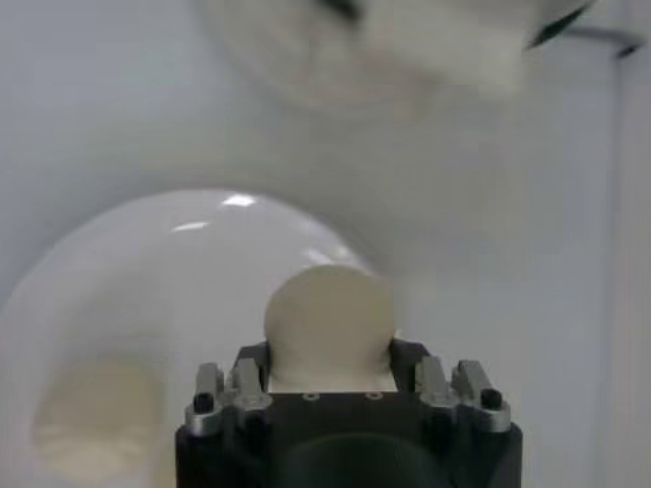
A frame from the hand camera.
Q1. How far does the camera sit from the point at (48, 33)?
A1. 31.8cm

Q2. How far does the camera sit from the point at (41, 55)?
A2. 31.6cm

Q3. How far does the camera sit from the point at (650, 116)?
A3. 49.2cm

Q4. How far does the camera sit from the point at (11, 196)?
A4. 30.6cm

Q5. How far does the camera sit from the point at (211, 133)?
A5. 35.1cm

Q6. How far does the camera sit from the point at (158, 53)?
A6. 34.1cm

